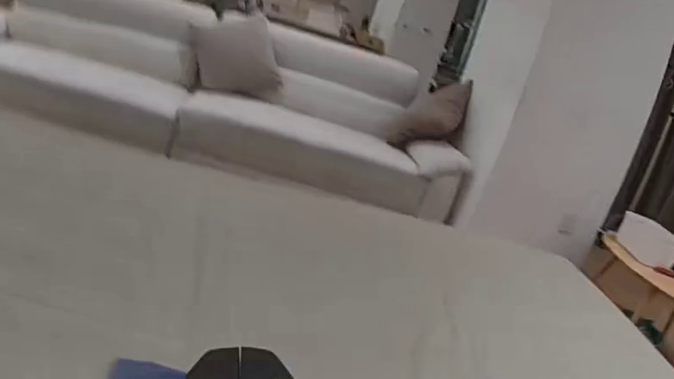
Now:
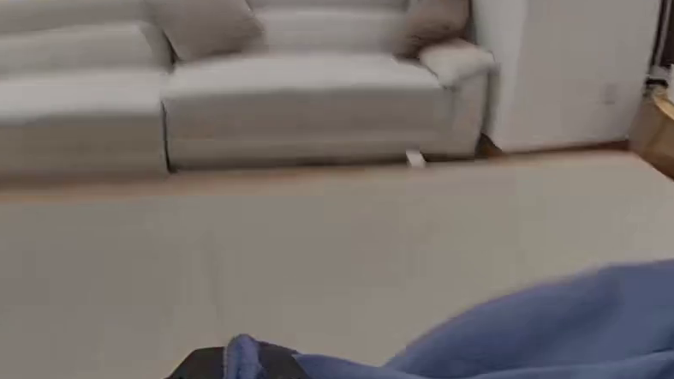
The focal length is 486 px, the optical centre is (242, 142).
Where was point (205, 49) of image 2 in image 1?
[226, 85]
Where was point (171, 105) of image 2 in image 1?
[185, 117]
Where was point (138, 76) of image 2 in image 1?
[163, 86]
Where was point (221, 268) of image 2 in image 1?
[208, 211]
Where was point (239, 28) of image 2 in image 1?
[261, 77]
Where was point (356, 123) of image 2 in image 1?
[337, 183]
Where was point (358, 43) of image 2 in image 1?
[358, 121]
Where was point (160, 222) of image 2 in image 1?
[168, 172]
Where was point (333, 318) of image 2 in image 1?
[285, 263]
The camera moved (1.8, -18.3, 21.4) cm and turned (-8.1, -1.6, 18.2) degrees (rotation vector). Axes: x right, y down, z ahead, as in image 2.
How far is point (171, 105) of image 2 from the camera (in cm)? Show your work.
Match in image 1: (185, 117)
Lens distortion: small
Corrected for the turn = (185, 117) rotated by (8.1, 1.6, -18.2) degrees = (182, 66)
Shift in y = 66 − 105 = -39 px
Pixels from centre = 66 − 142 = -76 px
Depth = (focal length × move down − pixels from centre × move ahead) / shift = (486 × (-18.3) − (-76) × 21.4) / (-39) = (-8893.8 − (-1626.4)) / (-39) = -7267.4 / (-39) = 186.3 cm
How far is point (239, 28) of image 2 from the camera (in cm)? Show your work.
Match in image 1: (261, 77)
Lens distortion: small
Corrected for the turn = (261, 77) rotated by (8.1, 1.6, -18.2) degrees = (242, 1)
Shift in y = 1 − 28 = -27 px
Pixels from centre = 1 − 142 = -141 px
Depth = (focal length × move down − pixels from centre × move ahead) / shift = (486 × (-18.3) − (-141) × 21.4) / (-27) = (-8893.8 − (-3017.4)) / (-27) = -5876.4 / (-27) = 217.6 cm
